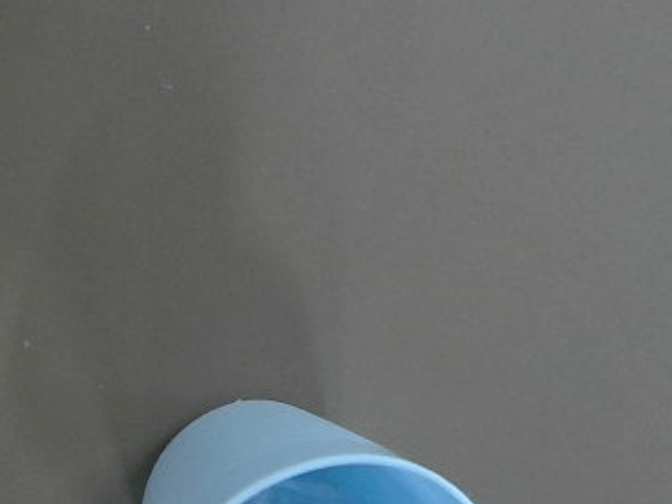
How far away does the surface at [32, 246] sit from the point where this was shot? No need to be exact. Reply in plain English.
22 cm, roughly.

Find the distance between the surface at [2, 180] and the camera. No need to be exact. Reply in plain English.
The camera is 22 cm from the surface at [2, 180].

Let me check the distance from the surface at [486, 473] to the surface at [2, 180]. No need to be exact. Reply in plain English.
Best guess: 16 cm.

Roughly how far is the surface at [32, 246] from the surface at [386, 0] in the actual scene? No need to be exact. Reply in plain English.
Looks like 12 cm.

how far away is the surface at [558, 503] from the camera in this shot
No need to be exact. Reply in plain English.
It's about 28 cm away.

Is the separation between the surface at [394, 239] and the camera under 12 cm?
no

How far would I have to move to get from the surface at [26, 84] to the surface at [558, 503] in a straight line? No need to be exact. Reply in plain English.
~20 cm

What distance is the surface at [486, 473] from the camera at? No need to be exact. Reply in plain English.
Maybe 27 cm.

